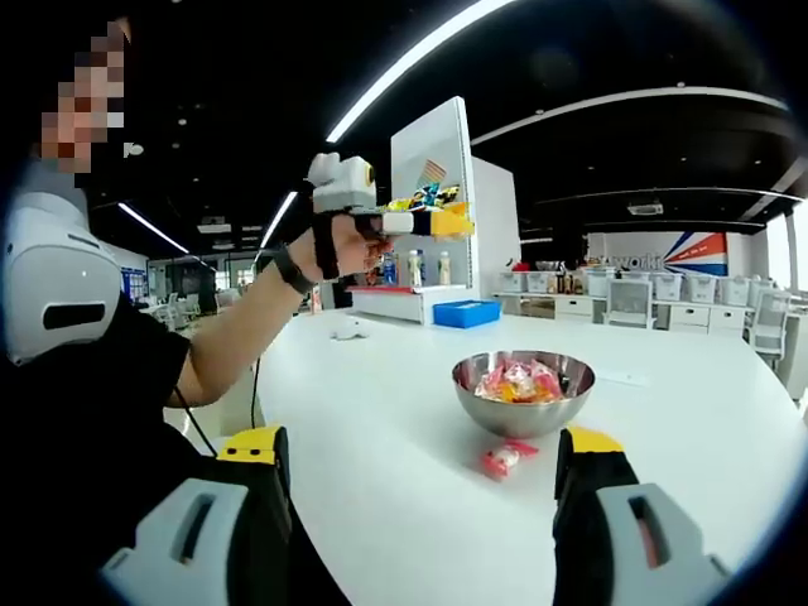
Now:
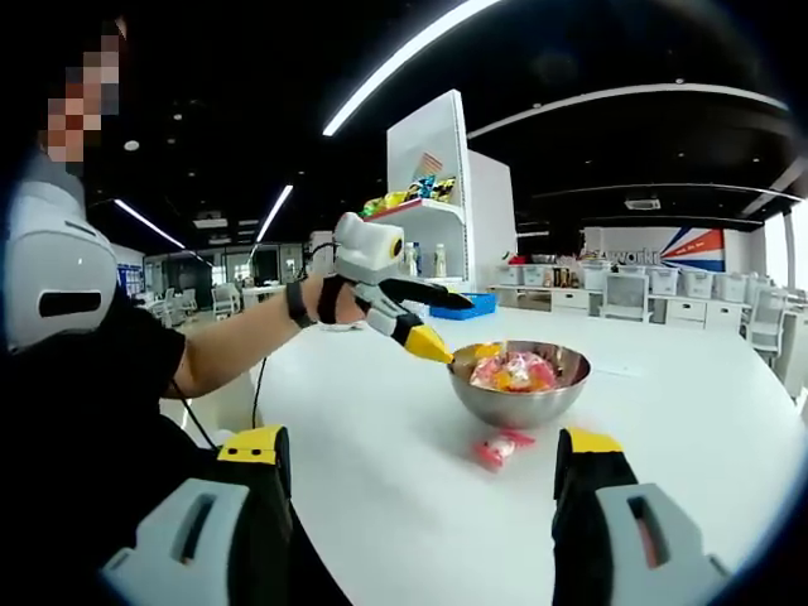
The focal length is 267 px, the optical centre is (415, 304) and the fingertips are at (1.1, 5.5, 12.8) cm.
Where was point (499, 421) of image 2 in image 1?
[503, 431]
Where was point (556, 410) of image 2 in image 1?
[560, 420]
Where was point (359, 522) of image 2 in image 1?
[362, 529]
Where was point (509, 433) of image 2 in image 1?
[513, 443]
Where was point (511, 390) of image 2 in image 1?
[516, 401]
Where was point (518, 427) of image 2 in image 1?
[522, 437]
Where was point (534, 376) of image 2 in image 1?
[539, 387]
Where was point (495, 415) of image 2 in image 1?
[500, 426]
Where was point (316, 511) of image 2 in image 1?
[318, 518]
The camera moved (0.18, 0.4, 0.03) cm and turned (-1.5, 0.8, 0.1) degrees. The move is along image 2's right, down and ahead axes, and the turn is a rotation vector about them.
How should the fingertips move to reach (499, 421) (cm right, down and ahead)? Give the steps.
Match in image 1: (503, 431)
Lens distortion: too large to triangulate
Estimated depth ≈ 27.9 cm
Right of the camera ≈ 9.7 cm
Down from the camera ≈ 13.6 cm
From the fingertips = (right, down, depth) − fingertips = (9.7, 13.6, 27.9) − (1.1, 5.5, 12.8) = (8.6, 8.1, 15.1) cm
Would the fingertips close on that exact spot? no
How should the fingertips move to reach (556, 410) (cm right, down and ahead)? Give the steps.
Match in image 1: (560, 420)
Lens distortion: too large to triangulate
Estimated depth ≈ 25.7 cm
Right of the camera ≈ 16.0 cm
Down from the camera ≈ 12.2 cm
From the fingertips = (right, down, depth) − fingertips = (16.0, 12.2, 25.7) − (1.1, 5.5, 12.8) = (14.9, 6.7, 12.9) cm
Would the fingertips close on that exact spot? no
